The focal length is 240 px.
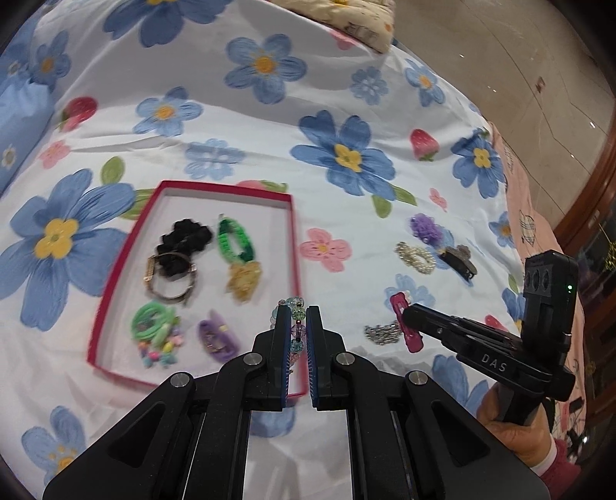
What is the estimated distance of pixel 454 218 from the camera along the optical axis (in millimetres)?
595

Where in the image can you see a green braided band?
(234, 240)

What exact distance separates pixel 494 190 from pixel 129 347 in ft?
3.240

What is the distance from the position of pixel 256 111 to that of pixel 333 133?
198mm

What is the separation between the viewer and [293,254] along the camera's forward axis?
29.8cm

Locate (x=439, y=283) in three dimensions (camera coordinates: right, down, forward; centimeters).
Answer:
(25.8, 5.6, 37.4)

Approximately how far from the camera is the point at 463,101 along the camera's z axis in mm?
578

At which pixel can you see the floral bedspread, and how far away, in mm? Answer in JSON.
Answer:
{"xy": [238, 126], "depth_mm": 437}

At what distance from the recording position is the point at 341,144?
1.755 ft

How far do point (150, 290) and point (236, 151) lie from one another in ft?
0.995

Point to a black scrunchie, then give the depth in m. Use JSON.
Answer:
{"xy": [186, 237], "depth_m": 0.278}

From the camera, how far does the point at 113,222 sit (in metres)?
0.257

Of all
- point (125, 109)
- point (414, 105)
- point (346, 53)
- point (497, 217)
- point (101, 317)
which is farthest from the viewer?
point (497, 217)

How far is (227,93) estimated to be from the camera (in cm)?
40.1

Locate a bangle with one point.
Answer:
(171, 283)

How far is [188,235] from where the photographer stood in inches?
11.03

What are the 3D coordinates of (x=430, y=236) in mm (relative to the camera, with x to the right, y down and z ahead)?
(277, -35, 437)

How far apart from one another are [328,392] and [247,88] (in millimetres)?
529

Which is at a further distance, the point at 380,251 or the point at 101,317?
the point at 380,251

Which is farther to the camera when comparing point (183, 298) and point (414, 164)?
point (414, 164)

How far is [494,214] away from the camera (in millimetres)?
581

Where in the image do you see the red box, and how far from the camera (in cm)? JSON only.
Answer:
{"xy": [290, 239], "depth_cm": 32.7}

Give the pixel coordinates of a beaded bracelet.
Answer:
(296,327)
